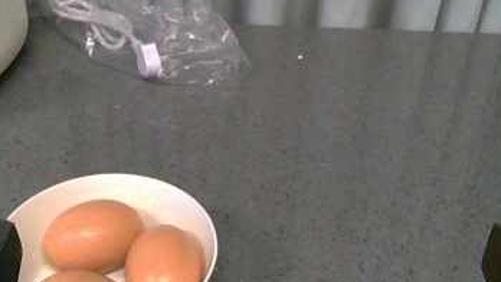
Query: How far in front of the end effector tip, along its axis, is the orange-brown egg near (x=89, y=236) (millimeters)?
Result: 166 mm.
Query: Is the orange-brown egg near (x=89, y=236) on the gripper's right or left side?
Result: Left.
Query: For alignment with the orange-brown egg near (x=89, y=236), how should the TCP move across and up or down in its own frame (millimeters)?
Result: Left: 67 mm, then down: 152 mm.
